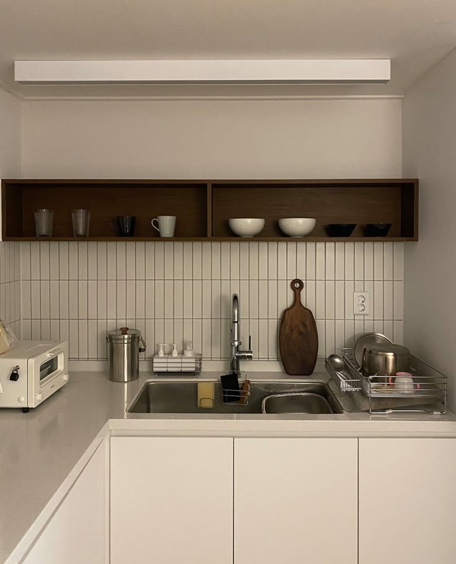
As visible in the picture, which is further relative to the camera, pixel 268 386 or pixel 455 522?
pixel 268 386

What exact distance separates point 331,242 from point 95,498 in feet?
5.39

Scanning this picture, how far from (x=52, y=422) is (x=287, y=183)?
4.79 ft

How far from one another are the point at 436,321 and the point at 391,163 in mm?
872

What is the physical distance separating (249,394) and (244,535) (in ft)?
2.32

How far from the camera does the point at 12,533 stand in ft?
3.82

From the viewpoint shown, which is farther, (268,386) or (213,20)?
(268,386)

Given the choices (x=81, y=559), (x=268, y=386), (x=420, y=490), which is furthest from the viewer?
(x=268, y=386)

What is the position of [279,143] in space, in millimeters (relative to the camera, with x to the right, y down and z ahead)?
(262, -701, 2693)

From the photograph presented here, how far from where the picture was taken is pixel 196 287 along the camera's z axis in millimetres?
2756

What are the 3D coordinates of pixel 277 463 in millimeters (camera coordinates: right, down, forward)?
(189, 686, 2014)

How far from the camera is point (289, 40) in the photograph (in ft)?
6.48

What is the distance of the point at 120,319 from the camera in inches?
109

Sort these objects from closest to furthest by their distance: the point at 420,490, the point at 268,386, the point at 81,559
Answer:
the point at 81,559 < the point at 420,490 < the point at 268,386

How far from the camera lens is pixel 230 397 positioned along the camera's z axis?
253 cm

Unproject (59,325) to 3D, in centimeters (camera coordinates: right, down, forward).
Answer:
(-88, 23, 278)

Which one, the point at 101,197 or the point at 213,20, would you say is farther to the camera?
the point at 101,197

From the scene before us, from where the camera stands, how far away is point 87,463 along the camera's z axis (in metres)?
1.71

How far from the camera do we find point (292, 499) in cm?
201

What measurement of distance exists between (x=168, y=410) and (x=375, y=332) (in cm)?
112

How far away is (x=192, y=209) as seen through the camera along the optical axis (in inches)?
107

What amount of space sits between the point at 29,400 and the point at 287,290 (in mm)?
1350

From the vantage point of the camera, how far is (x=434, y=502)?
2016 millimetres
